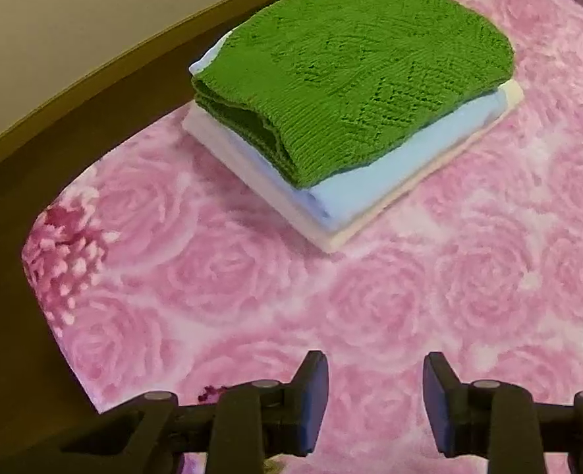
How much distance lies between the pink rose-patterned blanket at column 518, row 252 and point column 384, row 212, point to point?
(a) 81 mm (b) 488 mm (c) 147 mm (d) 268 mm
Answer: (c) 147 mm
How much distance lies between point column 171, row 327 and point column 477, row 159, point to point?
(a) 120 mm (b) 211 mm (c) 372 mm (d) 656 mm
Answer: (c) 372 mm
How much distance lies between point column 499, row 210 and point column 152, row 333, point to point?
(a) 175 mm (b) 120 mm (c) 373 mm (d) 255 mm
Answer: (c) 373 mm
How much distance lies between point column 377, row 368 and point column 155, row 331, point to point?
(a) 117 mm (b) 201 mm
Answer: (b) 201 mm
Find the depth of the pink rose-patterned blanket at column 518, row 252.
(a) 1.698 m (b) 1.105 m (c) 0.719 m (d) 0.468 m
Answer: (d) 0.468 m
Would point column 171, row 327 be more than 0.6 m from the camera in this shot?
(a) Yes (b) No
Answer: (b) No
